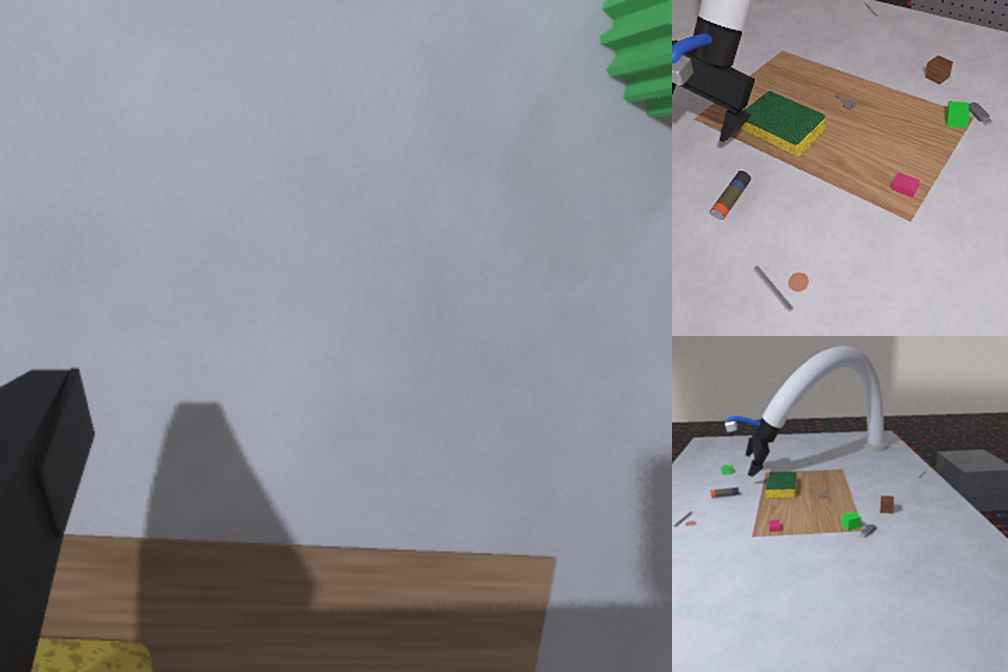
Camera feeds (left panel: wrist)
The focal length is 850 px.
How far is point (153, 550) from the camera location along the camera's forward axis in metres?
0.163

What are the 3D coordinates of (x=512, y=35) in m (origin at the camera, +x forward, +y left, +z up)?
(0.167, -0.035, 0.059)

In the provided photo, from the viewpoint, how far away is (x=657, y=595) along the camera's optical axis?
0.647 feet

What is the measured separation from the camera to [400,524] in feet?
0.582

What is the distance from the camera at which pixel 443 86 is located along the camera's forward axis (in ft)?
0.542

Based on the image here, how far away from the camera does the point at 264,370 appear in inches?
6.47

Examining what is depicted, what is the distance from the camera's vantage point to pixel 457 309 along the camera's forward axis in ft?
0.568

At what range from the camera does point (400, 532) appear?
17.7 centimetres

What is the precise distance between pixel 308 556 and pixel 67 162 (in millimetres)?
89

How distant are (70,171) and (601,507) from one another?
5.18 inches

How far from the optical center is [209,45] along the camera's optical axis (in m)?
0.152

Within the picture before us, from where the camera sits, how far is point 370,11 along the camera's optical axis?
0.522 feet

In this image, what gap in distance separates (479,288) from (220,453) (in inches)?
2.43

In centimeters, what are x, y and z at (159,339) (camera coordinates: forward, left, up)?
(15.8, 3.3, 0.0)

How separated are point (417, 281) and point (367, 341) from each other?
0.62 inches

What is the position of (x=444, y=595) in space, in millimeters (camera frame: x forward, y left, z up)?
(181, -23, -55)
